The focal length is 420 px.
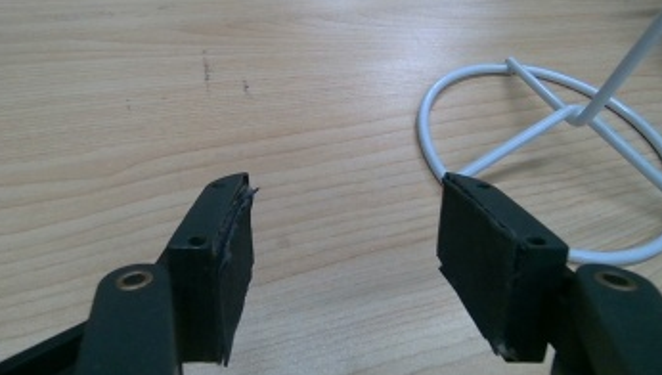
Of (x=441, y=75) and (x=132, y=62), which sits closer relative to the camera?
(x=132, y=62)

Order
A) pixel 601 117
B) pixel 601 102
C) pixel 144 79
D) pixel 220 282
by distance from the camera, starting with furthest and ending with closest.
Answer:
1. pixel 601 117
2. pixel 144 79
3. pixel 601 102
4. pixel 220 282

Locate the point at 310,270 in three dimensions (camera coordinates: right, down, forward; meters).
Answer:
(-0.008, 0.034, 0.170)

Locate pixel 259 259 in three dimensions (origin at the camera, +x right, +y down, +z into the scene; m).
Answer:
(-0.030, 0.030, 0.170)

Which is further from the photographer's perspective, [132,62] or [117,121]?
[132,62]

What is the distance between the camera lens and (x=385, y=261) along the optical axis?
0.18 m

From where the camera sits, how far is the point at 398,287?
0.558 ft

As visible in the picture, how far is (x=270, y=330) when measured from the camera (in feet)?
0.50

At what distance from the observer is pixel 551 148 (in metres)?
0.23

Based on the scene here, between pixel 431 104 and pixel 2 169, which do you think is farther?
pixel 431 104

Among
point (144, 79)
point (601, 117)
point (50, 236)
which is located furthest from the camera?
point (601, 117)

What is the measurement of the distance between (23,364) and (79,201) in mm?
136

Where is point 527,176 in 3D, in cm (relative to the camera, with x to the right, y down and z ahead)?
(9.8, -0.5, 21.5)

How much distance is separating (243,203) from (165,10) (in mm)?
236

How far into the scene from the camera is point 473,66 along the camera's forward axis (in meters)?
0.26

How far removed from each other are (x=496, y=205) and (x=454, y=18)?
0.26 metres

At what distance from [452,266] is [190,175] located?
5.25 inches

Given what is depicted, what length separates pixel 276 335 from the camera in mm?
152

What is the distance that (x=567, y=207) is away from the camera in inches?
8.12

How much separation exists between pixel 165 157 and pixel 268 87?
0.07 meters

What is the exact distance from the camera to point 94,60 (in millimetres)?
233

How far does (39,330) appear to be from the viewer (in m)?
0.14

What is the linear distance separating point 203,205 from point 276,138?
0.13m
